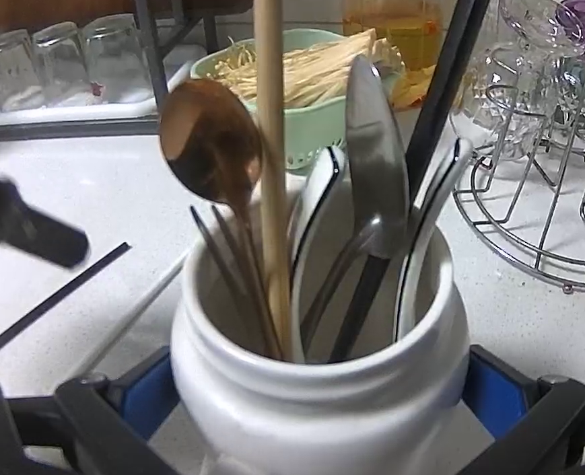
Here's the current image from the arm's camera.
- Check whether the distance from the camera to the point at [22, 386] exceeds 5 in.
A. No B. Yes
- B
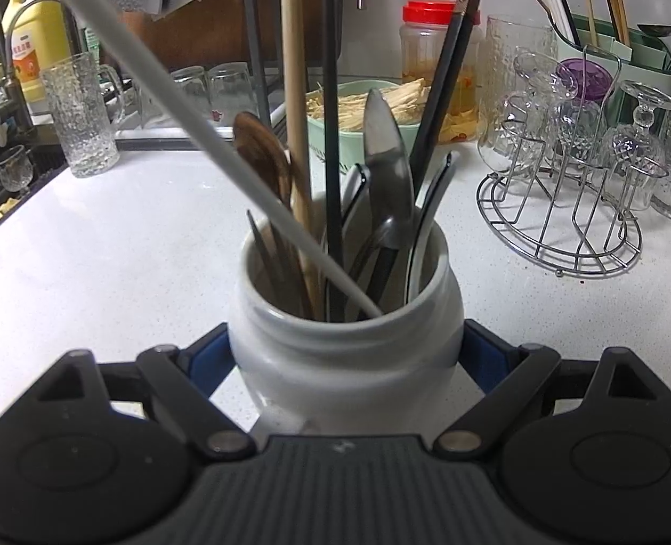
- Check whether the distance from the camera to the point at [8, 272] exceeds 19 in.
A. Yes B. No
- B
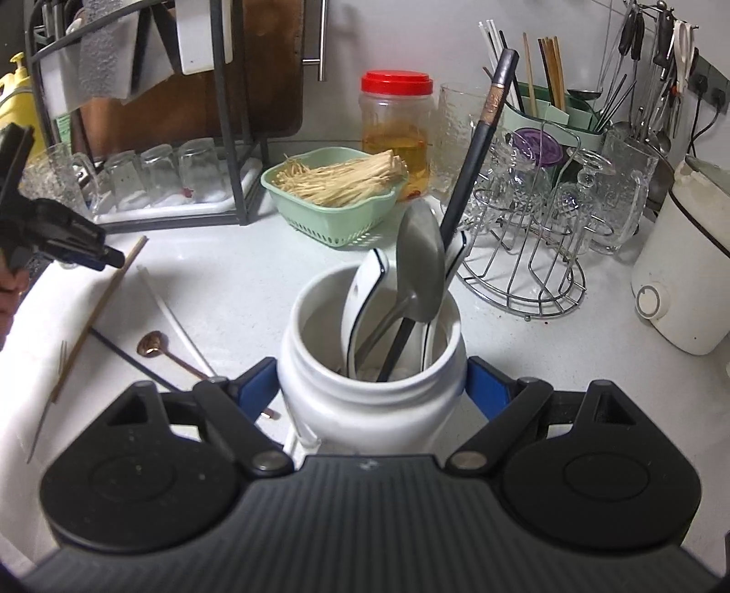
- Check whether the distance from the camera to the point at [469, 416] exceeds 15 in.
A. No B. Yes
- A
